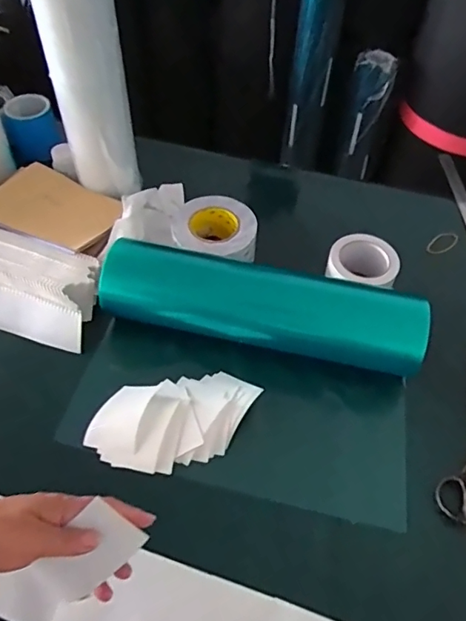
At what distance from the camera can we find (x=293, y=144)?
156.0 centimetres

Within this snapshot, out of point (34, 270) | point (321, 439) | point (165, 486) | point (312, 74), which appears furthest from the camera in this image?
point (312, 74)

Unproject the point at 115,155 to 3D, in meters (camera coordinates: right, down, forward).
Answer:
(-0.208, -0.273, 0.866)

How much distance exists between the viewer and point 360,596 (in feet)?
1.90

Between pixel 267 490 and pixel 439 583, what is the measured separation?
0.22m

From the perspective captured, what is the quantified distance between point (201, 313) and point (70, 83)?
16.10 inches

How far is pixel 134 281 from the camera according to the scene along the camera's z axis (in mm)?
711

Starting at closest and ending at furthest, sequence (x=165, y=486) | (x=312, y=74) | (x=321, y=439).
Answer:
(x=165, y=486), (x=321, y=439), (x=312, y=74)

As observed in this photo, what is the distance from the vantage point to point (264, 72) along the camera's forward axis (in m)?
1.42

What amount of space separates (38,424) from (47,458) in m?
0.05

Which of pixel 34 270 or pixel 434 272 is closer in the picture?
pixel 34 270

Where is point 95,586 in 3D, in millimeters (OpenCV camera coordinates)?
(-127, 256, 499)

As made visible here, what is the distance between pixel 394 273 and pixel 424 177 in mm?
987

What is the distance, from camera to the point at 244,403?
2.237ft

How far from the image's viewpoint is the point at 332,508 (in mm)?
651

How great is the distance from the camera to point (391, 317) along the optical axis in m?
0.66

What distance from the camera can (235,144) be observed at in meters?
1.56

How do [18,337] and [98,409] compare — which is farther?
[18,337]

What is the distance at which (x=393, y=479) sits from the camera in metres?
0.66

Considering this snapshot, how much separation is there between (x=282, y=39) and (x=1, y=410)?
45.25 inches

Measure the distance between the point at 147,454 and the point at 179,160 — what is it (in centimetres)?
60.4

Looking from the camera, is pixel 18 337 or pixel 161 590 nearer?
pixel 161 590

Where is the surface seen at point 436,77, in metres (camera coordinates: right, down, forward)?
(0.582, -0.664, 1.346)
